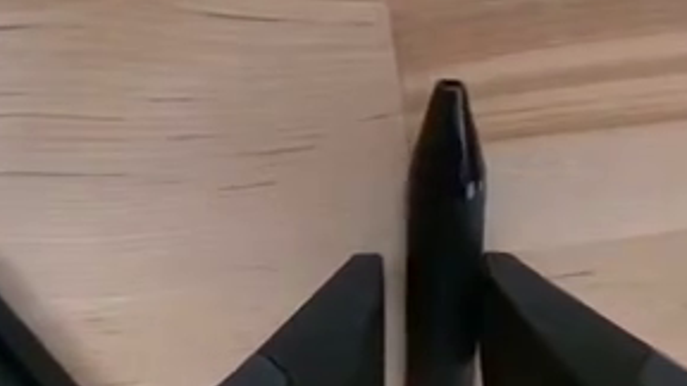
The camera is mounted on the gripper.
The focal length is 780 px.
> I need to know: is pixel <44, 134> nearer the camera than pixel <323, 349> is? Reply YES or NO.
NO.
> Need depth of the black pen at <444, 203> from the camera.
Approx. 10 centimeters.
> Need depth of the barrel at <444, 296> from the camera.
Approx. 10 centimeters.
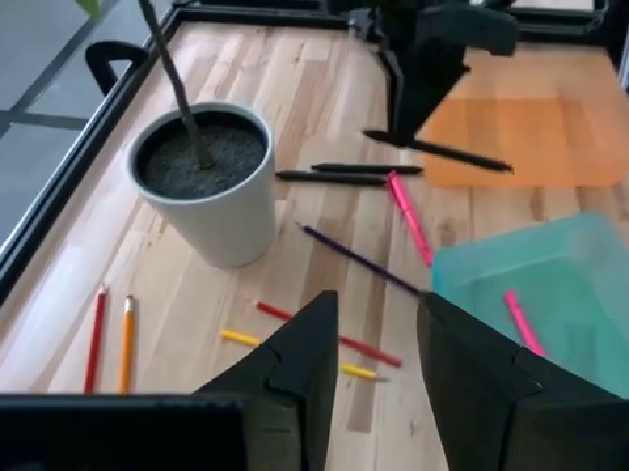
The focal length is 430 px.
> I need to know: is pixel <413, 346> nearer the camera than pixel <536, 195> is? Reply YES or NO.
YES.
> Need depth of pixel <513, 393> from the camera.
Approx. 6 centimeters.
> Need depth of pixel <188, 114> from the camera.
Approx. 37 centimeters.
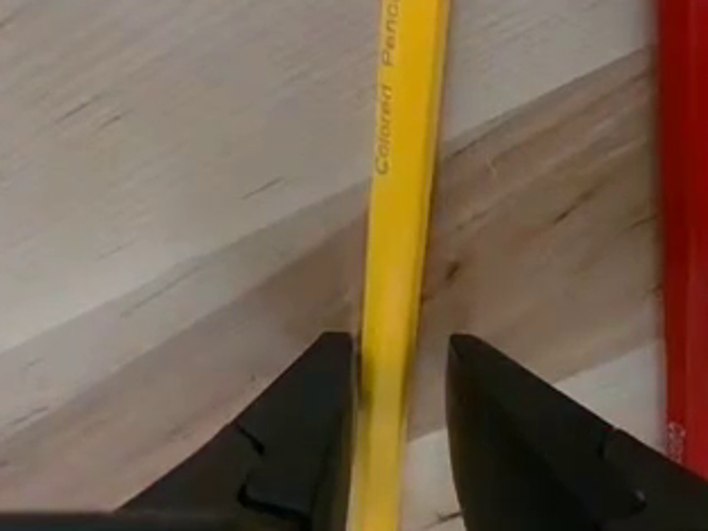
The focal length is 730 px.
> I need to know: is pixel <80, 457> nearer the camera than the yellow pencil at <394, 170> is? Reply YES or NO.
NO.
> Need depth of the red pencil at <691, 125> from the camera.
Approx. 9 centimeters.
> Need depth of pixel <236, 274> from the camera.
Approx. 10 centimeters.
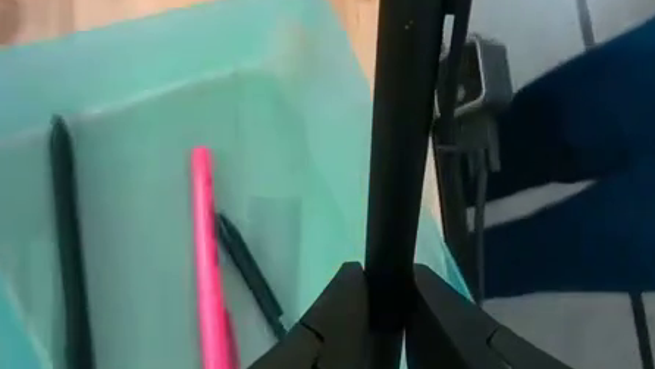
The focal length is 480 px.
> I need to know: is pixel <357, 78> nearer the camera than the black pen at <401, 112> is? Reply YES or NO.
NO.
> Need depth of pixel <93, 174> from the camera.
Approx. 24 centimeters.
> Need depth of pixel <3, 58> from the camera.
Approx. 18 centimeters.
